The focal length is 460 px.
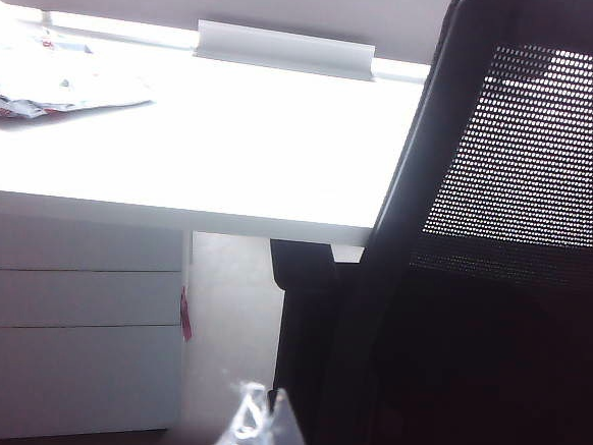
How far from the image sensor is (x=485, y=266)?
43.2 cm

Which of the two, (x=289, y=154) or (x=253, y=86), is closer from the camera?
(x=289, y=154)

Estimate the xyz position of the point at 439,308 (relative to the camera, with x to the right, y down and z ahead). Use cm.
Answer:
(14.6, 8.8, 46.9)

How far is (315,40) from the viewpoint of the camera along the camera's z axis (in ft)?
3.165

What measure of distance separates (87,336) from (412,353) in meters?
0.622

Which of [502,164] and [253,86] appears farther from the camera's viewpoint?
[253,86]

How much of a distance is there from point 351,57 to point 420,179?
2.264 feet

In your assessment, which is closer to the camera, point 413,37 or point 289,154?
point 289,154

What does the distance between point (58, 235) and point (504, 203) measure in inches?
26.31

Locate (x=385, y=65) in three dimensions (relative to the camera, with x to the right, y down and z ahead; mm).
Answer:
(200, -352, 1034)

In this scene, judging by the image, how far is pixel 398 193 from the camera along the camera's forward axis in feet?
1.275

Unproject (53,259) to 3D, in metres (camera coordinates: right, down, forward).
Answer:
(-0.400, 0.061, 0.780)

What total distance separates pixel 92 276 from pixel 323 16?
0.689 metres

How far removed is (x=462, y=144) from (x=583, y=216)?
13.7 cm

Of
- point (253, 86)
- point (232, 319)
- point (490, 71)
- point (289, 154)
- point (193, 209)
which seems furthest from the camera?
point (232, 319)

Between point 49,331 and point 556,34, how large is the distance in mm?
892

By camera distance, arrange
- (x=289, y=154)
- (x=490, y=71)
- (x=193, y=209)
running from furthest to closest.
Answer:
(x=289, y=154) → (x=193, y=209) → (x=490, y=71)

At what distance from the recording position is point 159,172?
51.7 centimetres

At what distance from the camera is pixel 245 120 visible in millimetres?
687

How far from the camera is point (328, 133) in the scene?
68.9cm

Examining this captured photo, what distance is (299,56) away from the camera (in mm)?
979

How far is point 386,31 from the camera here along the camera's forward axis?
3.297 ft

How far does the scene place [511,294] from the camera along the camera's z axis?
45.2cm
